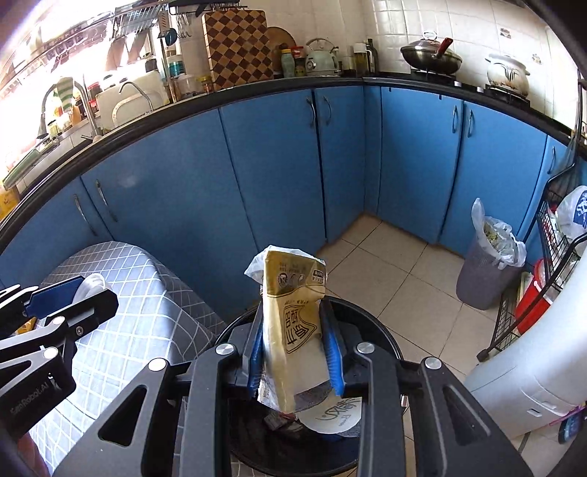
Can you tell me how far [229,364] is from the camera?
0.236 feet

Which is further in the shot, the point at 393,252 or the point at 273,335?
the point at 393,252

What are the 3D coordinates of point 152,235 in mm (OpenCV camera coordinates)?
(-354, -34, 491)

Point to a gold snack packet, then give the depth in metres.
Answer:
[294, 294], 0.095 metres

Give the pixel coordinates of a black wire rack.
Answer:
[550,257]

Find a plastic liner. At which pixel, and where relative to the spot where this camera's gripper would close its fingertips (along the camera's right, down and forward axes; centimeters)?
[484, 272], offset (71.0, 4.8, 48.0)

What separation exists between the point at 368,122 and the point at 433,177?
39.7 centimetres

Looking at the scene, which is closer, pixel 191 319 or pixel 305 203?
pixel 191 319

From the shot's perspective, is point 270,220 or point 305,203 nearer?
point 270,220

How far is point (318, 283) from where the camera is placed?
0.356 feet

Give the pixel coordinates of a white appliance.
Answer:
(532, 367)

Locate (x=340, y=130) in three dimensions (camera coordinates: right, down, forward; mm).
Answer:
(194, -482, 813)

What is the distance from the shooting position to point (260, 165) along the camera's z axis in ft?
2.116

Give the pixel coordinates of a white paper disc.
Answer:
(334, 418)

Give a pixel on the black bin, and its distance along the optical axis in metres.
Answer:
(382, 330), 0.230 metres

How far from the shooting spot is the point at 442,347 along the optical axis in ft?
2.127

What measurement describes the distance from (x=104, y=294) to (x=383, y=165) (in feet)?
3.737

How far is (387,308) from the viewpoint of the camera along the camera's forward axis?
32.58 inches

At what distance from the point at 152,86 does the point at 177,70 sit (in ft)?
0.532

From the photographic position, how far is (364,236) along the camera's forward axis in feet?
3.791

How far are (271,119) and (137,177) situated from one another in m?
0.408

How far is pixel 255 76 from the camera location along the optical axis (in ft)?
2.669

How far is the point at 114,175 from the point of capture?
1.184 ft
